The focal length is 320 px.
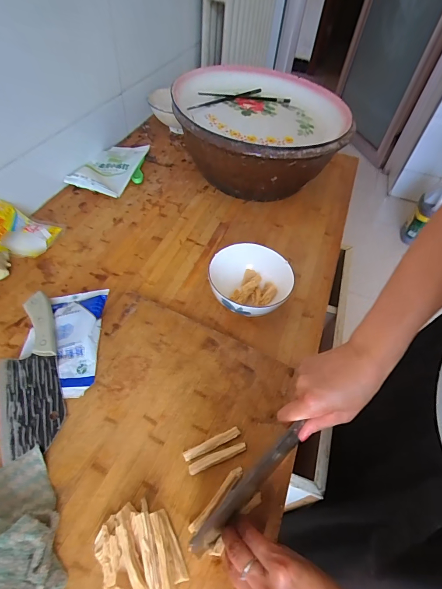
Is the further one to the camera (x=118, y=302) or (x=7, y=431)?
(x=118, y=302)

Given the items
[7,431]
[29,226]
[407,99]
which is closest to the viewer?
[7,431]

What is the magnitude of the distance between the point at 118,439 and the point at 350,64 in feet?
8.58

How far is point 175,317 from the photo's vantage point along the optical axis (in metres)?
0.52

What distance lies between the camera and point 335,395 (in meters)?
0.33

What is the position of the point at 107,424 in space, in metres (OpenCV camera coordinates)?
(-0.147, 0.169, 0.421)

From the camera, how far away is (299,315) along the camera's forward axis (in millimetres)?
575

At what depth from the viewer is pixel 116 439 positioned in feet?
1.35

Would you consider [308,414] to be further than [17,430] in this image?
No

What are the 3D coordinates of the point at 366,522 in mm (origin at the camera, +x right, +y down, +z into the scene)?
(172, 270, 385)

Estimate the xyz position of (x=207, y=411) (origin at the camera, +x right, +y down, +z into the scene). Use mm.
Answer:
(-18, 158, 438)

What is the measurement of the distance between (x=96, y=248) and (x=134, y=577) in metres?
0.51

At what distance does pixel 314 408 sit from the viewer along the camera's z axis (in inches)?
12.86

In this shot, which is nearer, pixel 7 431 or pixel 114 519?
pixel 114 519

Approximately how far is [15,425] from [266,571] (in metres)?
0.34

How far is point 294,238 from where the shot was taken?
70.5 cm

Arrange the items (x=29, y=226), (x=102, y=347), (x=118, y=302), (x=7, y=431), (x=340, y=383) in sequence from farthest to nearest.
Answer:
(x=29, y=226) > (x=118, y=302) > (x=102, y=347) > (x=7, y=431) > (x=340, y=383)

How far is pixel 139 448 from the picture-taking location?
1.328ft

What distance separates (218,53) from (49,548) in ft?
5.21

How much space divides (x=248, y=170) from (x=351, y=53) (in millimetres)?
2124

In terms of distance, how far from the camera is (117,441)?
0.41m

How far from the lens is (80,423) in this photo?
16.56 inches

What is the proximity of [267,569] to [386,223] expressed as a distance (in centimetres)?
196.2
